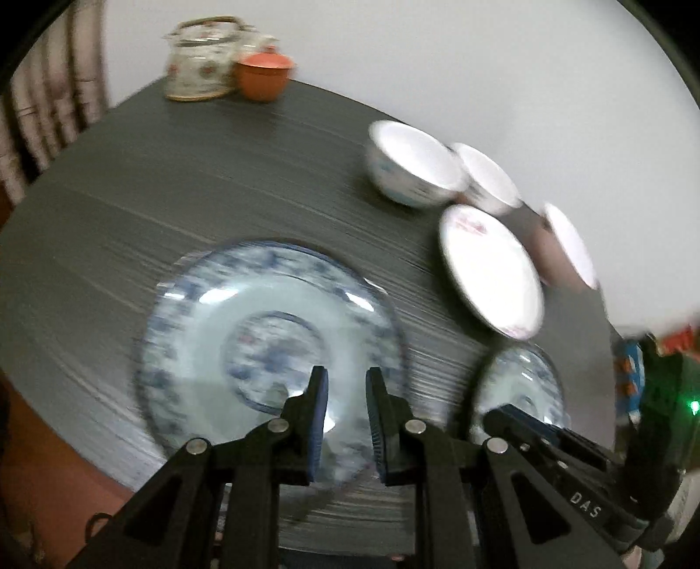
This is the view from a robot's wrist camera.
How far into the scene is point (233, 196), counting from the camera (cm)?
I'd say 26 cm.

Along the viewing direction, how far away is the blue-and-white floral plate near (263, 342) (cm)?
20 cm or so.

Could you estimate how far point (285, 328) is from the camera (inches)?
Looks like 8 in.

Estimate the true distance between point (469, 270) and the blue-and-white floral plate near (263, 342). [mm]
About 267 mm, straight-line.

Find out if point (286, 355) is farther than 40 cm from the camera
No.

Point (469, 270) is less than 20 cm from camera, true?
No.

